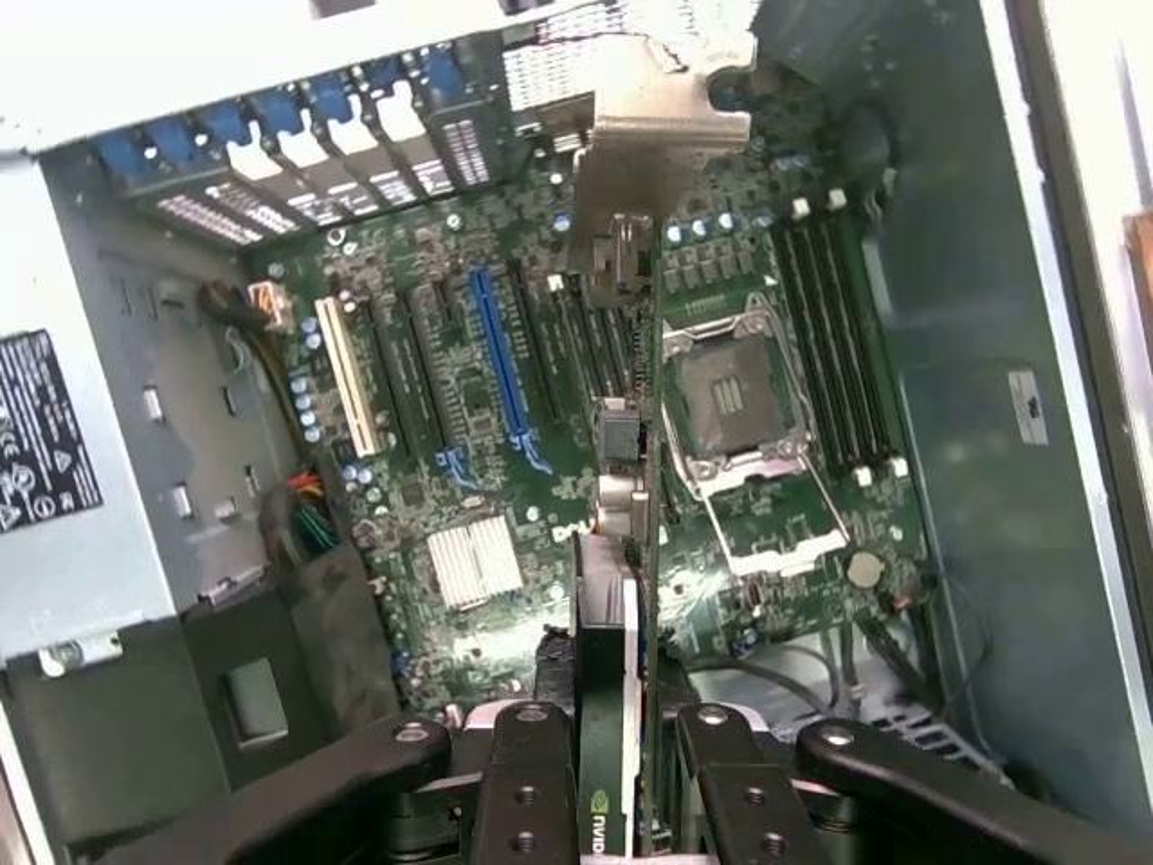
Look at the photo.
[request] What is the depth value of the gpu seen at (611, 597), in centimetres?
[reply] 13.3 cm
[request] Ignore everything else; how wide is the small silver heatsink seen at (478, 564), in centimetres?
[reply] 4.4 cm
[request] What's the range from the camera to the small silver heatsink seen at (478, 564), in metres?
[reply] 0.389 m
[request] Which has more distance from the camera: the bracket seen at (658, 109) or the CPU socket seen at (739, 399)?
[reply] the CPU socket
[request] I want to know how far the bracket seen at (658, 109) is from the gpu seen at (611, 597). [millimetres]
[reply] 85 mm
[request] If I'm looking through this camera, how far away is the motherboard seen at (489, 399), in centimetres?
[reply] 39.1 cm
